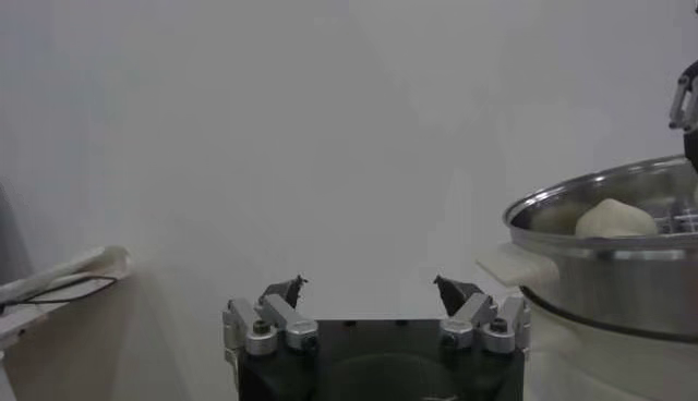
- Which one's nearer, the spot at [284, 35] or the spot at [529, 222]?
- the spot at [529, 222]
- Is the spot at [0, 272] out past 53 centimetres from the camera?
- yes
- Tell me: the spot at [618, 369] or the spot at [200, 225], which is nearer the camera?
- the spot at [618, 369]
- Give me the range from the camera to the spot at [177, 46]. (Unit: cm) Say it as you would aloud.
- sixty-four centimetres
